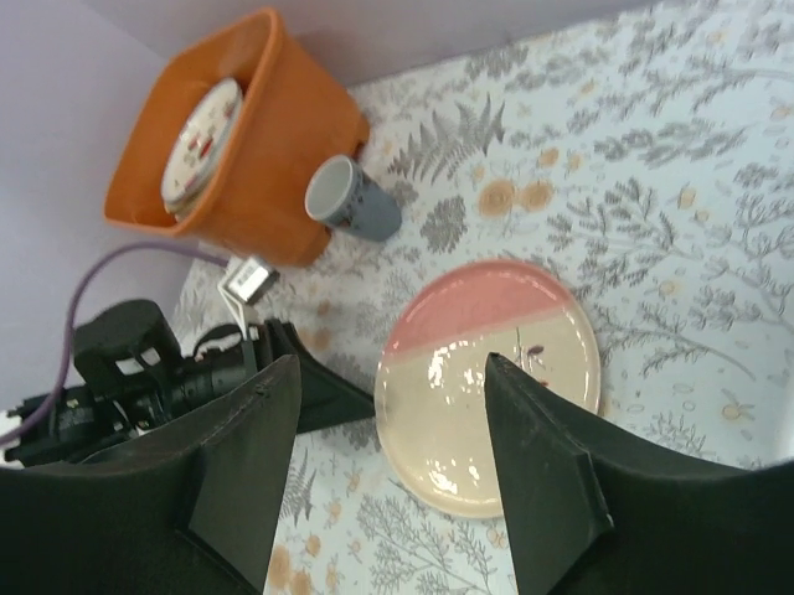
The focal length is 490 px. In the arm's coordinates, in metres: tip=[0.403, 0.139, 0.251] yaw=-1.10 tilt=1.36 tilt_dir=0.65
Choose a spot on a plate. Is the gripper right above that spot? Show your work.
Plate: pixel (503, 306)
Going straight down, the gripper lands at: (629, 449)
Offset right in the picture ≈ -0.079 m
Offset up in the picture ≈ 0.122 m
Picture right, in the arm's axes = (cos(yaw), sin(yaw)) = (cos(-1.10), sin(-1.10)) = (0.454, -0.891)
Picture up, in the arm's axes = (-sin(yaw), cos(yaw)) = (0.891, 0.454)
Move = offset right × picture right + offset up × picture up = -0.079 × (0.454, -0.891) + 0.122 × (0.891, 0.454) = (0.073, 0.126) m
Goal = tip + move = (0.403, 0.139) + (0.073, 0.126) = (0.476, 0.265) m
Length of the move = √(0.073² + 0.126²) = 0.146 m
Lined up (within 0.02 m)? 0.146 ≥ 0.02, so no
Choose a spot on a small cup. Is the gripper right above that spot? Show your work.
Small cup: pixel (345, 201)
Going straight down, the gripper lands at: (629, 449)
Offset right in the picture ≈ -0.191 m
Offset up in the picture ≈ 0.234 m
Picture right, in the arm's axes = (cos(yaw), sin(yaw)) = (cos(-1.10), sin(-1.10)) = (0.454, -0.891)
Picture up, in the arm's axes = (-sin(yaw), cos(yaw)) = (0.891, 0.454)
Move = offset right × picture right + offset up × picture up = -0.191 × (0.454, -0.891) + 0.234 × (0.891, 0.454) = (0.122, 0.276) m
Goal = tip + move = (0.403, 0.139) + (0.122, 0.276) = (0.525, 0.415) m
Length of the move = √(0.122² + 0.276²) = 0.302 m
Lined up (within 0.02 m)? 0.302 ≥ 0.02, so no
